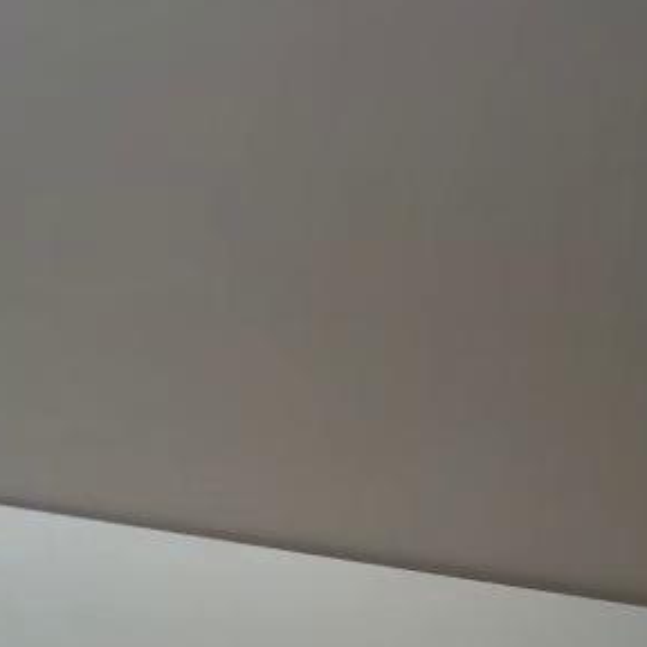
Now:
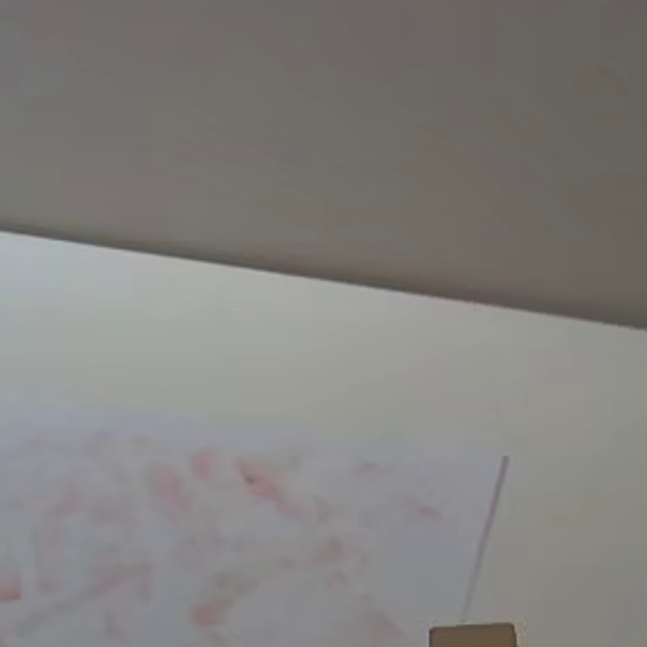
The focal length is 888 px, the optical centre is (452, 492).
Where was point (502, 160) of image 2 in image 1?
[529, 481]
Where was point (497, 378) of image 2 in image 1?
out of view
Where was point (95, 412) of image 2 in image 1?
out of view
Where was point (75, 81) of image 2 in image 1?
[189, 415]
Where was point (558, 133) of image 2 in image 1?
[572, 464]
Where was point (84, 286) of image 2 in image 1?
[190, 574]
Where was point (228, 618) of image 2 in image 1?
out of view
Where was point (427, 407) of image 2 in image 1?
out of view
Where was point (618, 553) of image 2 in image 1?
out of view
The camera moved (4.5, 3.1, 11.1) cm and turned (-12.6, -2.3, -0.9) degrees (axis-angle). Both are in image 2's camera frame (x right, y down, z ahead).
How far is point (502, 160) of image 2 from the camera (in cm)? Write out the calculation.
Same point in image 1: (529, 481)
Lens distortion: small
Without the rotation = (529, 481) rotated by (12.6, 2.3, 0.9) degrees = (570, 283)
Parallax in y = 283 - 160 = 123 px
Pixels from centre = 283 - 492 = -209 px
Depth = (focal length × move down - pixels from centre × move ahead) / parallax = (888 × 3.1 - (-209) × 11.1) / 123 = (2752.8 - (-2319.9)) / 123 = 5072.7 / 123 = 41.2 cm
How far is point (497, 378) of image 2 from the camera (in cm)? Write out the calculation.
Same point in image 1: out of view, so can't triangulate
Estimated depth ≈ 38.4 cm
